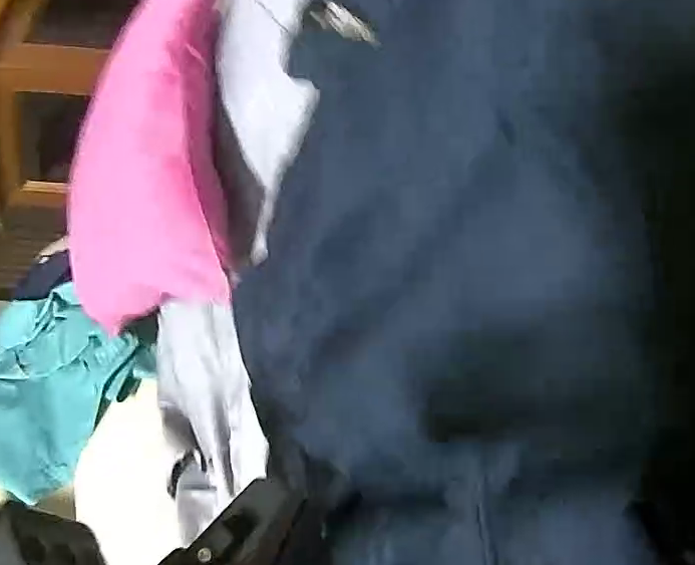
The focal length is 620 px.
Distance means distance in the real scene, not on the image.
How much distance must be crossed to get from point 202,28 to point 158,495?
1.996 feet

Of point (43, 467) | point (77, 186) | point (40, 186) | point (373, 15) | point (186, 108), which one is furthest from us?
point (40, 186)

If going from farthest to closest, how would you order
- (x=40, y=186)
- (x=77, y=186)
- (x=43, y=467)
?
(x=40, y=186), (x=43, y=467), (x=77, y=186)

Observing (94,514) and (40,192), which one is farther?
(40,192)

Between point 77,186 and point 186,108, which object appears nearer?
point 186,108

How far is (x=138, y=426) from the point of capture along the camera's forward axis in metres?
0.864

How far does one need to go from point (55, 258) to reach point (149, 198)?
0.614 m

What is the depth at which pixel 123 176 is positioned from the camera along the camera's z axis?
1.983ft

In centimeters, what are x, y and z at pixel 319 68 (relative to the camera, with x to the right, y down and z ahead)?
(-1.7, -11.1, 30.8)

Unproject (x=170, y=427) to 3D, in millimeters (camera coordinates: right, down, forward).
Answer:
(-248, 192, 812)

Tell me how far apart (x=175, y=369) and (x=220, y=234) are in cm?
28.3

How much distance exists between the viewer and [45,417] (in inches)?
37.12

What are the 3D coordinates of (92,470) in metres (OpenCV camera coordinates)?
(-0.407, 0.277, 0.875)

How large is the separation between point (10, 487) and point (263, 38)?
0.788 meters

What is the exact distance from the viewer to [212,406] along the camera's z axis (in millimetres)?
757

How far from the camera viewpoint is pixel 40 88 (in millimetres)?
904

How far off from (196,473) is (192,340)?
0.181m

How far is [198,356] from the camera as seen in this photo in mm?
771

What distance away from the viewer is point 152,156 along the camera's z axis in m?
0.584

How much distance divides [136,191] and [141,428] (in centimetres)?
41.2

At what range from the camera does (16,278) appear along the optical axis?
159.90 inches

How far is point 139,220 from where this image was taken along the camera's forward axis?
59.9cm

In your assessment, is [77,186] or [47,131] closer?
[77,186]
